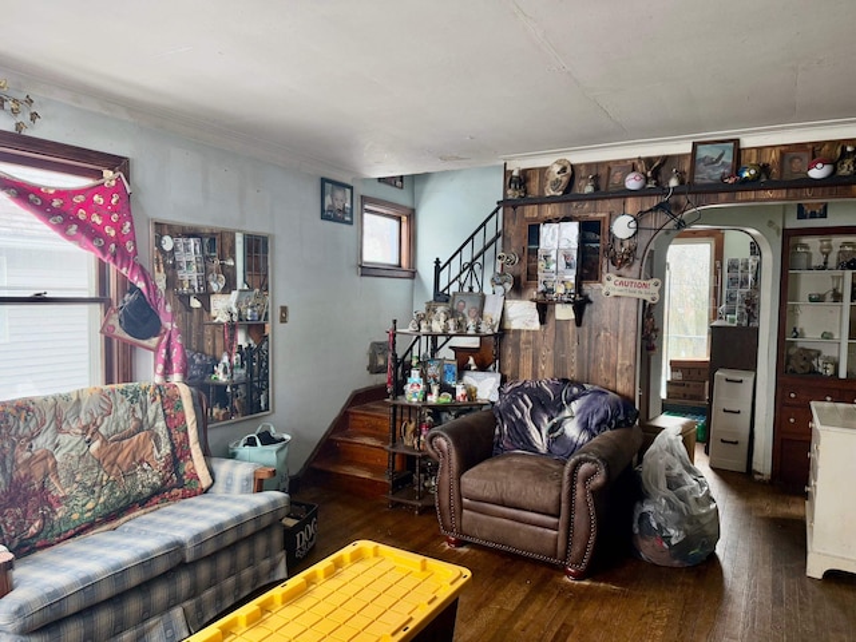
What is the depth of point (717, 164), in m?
3.461
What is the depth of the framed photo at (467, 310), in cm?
416.0
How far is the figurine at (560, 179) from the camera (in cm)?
390.4
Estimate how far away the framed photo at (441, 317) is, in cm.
403.5
